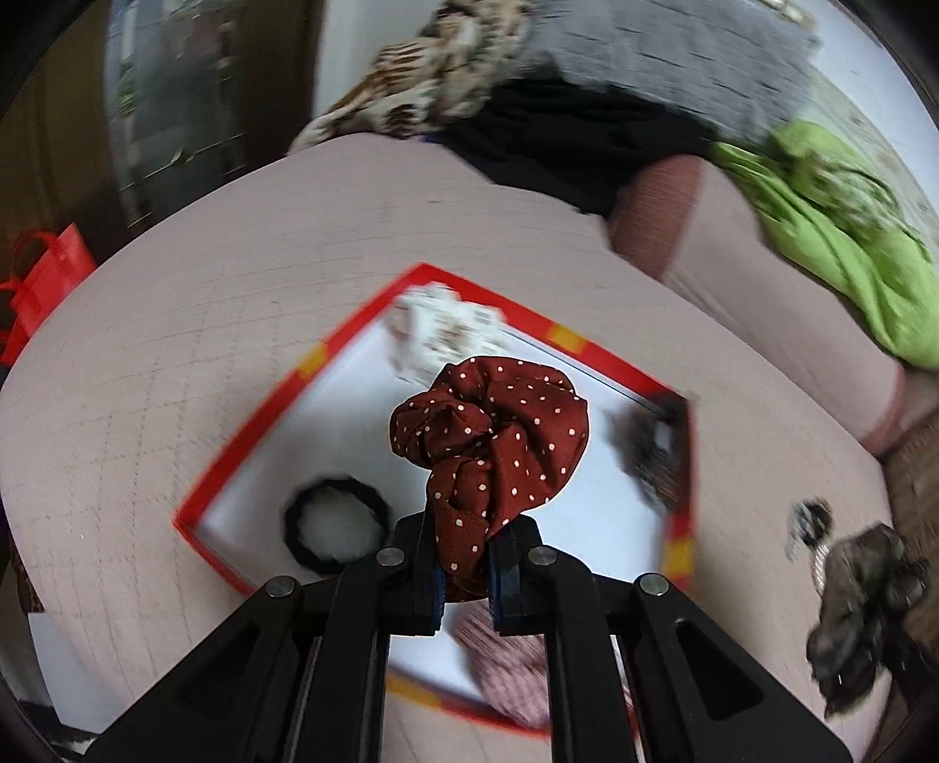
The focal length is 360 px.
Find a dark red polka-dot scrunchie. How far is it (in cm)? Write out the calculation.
Pixel: (500, 433)
Endpoints: (404, 402), (542, 504)
Span in the image = √((542 − 404)² + (504 − 402)²) = 172 px
True span ≈ 5.2 cm
Depth = focal length × true span ÷ span in the image = 360 × 5.2 ÷ 172 = 10.9 cm
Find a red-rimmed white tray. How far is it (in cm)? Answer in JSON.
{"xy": [321, 425], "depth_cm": 20.2}
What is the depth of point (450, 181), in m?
0.456
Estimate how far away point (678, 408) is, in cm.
24.5
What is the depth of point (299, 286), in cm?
28.0
